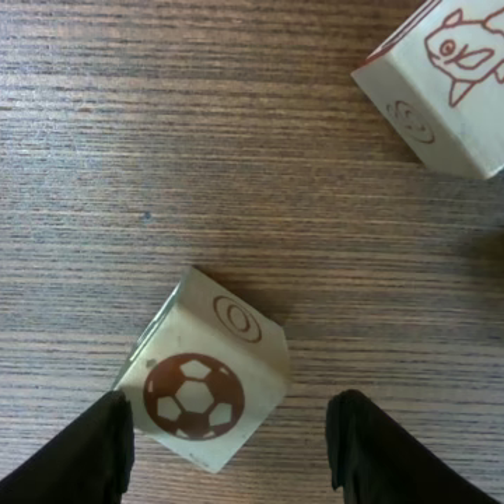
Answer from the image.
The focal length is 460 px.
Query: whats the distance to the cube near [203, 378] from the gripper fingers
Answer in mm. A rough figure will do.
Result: 10 mm
